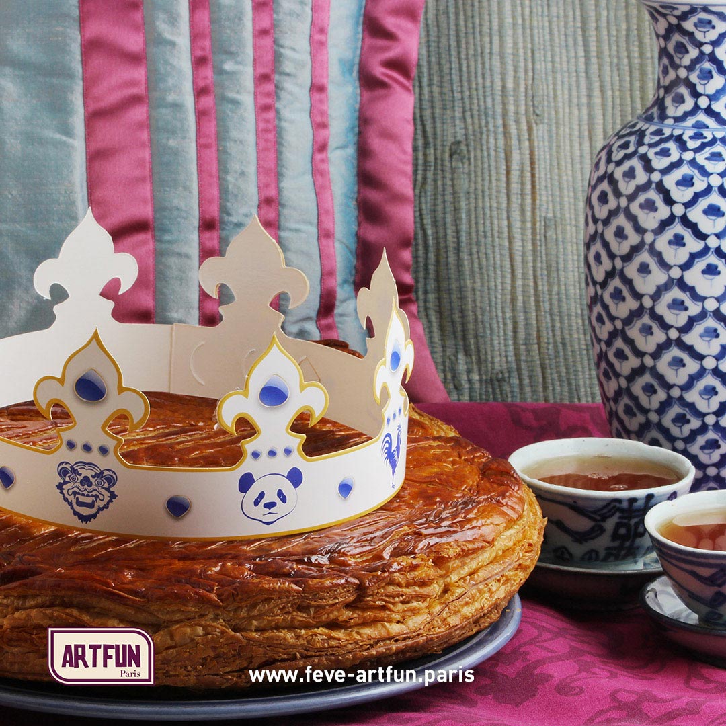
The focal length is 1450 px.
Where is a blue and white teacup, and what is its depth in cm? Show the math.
Pixel: (597, 510)
Edge pixels: (541, 506), (688, 491)
Size in the image = √((688 - 541)² + (506 - 491)²) = 148 px
True size ≈ 7.1 cm
Distance from the camera = focal length × true size / size in the image = 1450 × 7.1 / 148 = 69.6 cm
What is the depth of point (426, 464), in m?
0.693
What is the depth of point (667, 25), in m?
0.783
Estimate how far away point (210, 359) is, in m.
0.802
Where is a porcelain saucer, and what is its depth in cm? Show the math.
Pixel: (593, 584)
Edge pixels: (526, 587), (661, 573)
Size in the image = √((661 - 526)² + (587 - 573)²) = 136 px
True size ≈ 6.5 cm
Distance from the camera = focal length × true size / size in the image = 1450 × 6.5 / 136 = 69.3 cm
